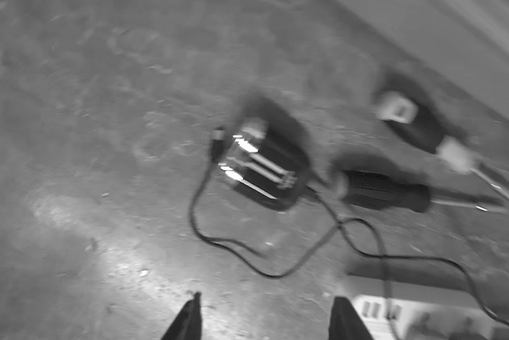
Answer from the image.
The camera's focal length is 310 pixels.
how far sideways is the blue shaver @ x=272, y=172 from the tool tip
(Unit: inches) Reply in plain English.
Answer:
The left/right gap between the gripper fingers and the blue shaver @ x=272, y=172 measures 0.3 inches to the right.
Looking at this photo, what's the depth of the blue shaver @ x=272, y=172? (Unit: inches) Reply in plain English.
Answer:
The depth of the blue shaver @ x=272, y=172 is 8.9 inches.
